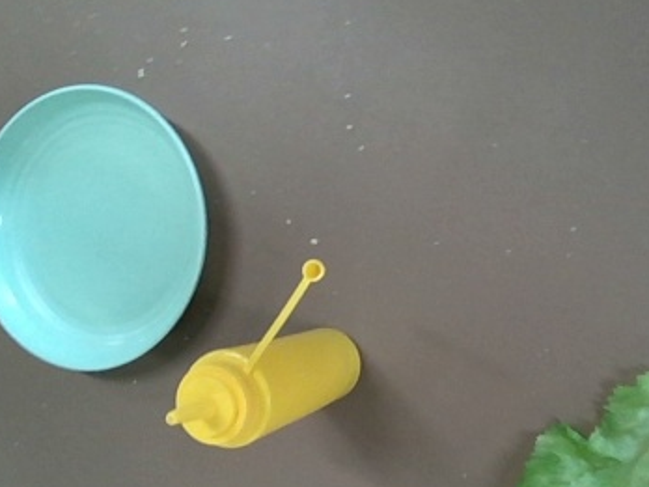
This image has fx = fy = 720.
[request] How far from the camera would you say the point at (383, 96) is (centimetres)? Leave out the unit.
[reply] 46.5
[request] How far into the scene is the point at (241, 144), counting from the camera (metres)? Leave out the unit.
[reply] 0.500
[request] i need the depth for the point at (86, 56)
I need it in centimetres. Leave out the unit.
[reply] 54.8
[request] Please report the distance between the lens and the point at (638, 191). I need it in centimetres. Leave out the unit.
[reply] 40.7
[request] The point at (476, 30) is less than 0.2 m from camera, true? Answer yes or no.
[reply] No
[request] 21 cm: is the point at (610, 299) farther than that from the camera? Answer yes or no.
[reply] Yes
